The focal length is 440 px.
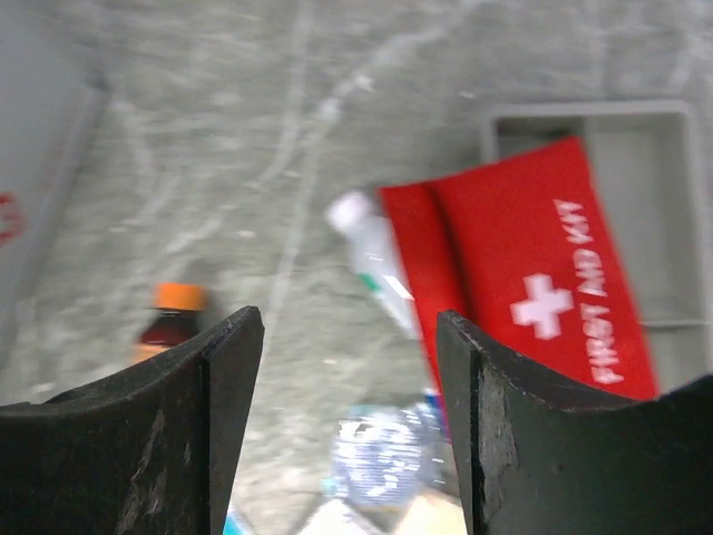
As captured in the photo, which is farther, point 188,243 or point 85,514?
point 188,243

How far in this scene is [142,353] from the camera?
0.266m

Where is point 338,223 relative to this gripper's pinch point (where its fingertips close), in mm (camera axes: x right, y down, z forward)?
(-14, -44, 138)

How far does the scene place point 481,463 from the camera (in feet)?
0.306

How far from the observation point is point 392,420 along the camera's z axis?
29.1 cm

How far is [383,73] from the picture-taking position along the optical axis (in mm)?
324

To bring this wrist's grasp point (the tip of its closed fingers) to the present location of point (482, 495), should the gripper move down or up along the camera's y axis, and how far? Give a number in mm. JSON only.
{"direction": "down", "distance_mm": 33}

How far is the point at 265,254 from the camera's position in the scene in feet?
1.027

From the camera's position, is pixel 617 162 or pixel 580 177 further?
pixel 617 162

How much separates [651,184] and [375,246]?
0.213 meters

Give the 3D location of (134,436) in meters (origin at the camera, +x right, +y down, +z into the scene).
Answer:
(-0.037, 0.028, 0.070)

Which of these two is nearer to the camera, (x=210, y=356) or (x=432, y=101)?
(x=210, y=356)

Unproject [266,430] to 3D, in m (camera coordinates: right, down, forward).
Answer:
(-0.068, 0.116, 0.304)

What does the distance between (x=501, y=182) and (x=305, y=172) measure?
5.46 inches

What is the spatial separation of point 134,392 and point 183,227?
0.255 meters

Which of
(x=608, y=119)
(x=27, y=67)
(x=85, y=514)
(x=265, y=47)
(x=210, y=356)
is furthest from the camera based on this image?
(x=265, y=47)

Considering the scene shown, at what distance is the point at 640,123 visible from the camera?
30.6 centimetres

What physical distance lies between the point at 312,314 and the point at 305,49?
0.644 feet

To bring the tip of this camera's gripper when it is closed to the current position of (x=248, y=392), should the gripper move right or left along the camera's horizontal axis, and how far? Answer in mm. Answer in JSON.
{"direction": "left", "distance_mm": 33}

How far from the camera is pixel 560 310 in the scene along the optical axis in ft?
0.831

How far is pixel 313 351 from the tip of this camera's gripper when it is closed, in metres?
0.168

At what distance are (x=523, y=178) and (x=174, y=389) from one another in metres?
0.232

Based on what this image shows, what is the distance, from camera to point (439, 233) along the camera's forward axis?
25.0 cm

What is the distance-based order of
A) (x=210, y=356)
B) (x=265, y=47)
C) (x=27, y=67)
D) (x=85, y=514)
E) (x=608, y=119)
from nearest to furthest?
(x=85, y=514) < (x=210, y=356) < (x=27, y=67) < (x=608, y=119) < (x=265, y=47)

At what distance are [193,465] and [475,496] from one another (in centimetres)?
6.3

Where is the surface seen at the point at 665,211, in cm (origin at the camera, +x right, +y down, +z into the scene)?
(21.6, -3.8, 31.2)

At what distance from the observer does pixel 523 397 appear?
0.230ft
